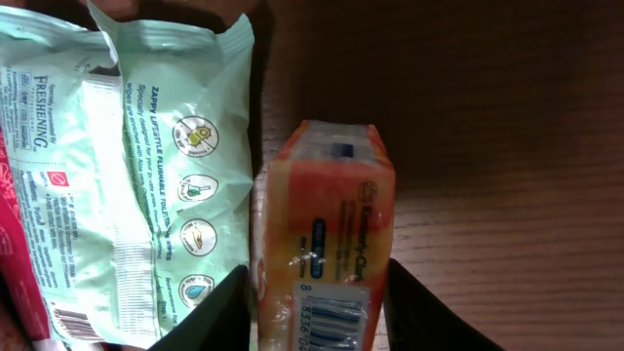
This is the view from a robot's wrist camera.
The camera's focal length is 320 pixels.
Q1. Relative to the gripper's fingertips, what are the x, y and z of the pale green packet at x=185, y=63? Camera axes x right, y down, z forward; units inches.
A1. (-1.4, -2.6, -0.3)

